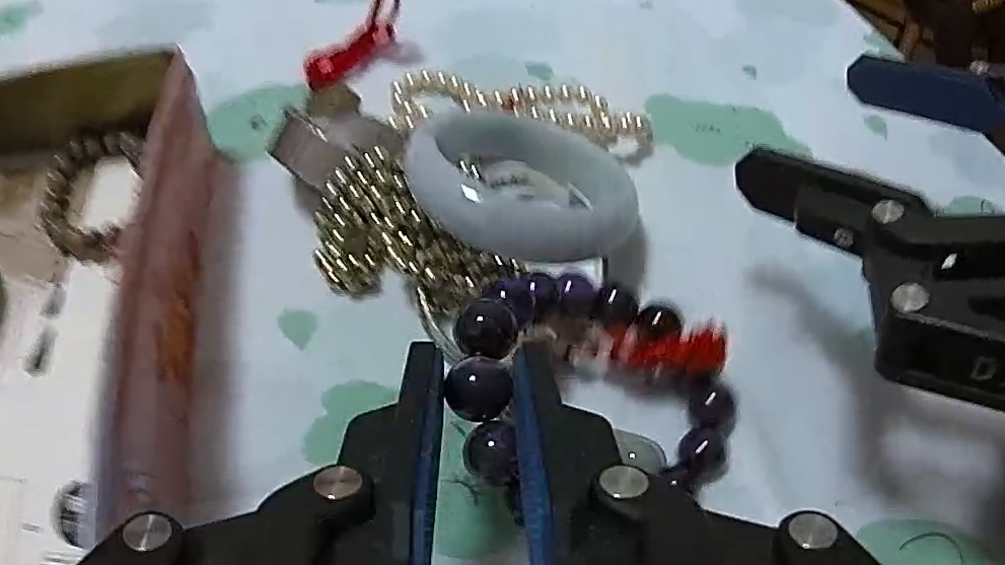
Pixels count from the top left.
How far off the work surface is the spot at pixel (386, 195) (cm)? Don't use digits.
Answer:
Two centimetres.
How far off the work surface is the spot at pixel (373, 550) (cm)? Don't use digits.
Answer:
Seven centimetres.
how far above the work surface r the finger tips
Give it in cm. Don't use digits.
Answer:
Three centimetres.
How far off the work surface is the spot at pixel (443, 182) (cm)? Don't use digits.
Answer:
Three centimetres.
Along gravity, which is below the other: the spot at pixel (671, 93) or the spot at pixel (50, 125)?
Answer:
The spot at pixel (671, 93).
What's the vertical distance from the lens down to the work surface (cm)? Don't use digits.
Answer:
Fifteen centimetres.
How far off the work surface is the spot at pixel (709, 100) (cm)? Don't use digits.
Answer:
Zero centimetres.
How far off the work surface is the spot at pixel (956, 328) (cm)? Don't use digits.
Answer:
Seven centimetres.
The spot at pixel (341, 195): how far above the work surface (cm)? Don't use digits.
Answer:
Two centimetres.
